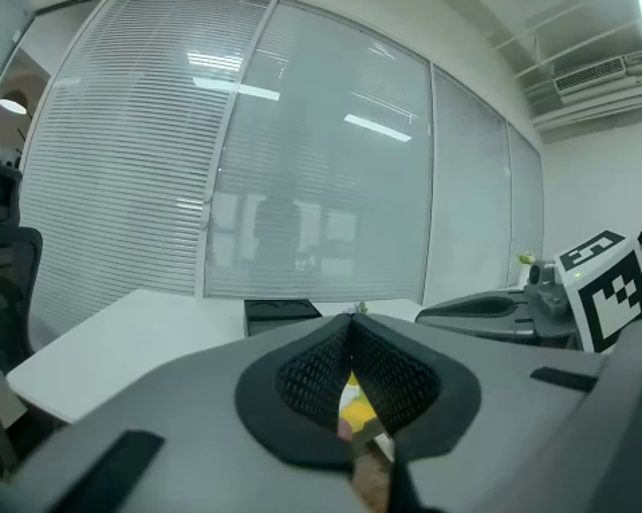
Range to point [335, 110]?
766 mm
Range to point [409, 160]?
918 mm
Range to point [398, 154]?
895 mm
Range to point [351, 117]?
793 mm
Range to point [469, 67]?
1014 mm
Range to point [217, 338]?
506 mm
